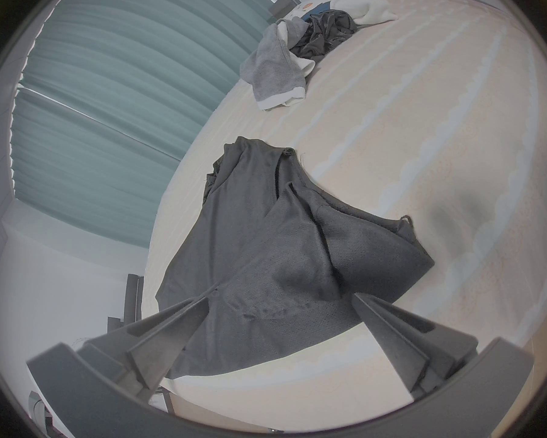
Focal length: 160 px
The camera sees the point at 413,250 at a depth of 8.3 centimetres.
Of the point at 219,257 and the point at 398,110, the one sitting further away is the point at 219,257.
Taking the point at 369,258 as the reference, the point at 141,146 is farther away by 104.4 centimetres.
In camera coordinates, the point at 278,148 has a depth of 21.9 centimetres.
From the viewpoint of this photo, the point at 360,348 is 8.7 centimetres away.
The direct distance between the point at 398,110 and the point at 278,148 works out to 16.1 centimetres.
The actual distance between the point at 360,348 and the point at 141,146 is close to 187.2 centimetres.
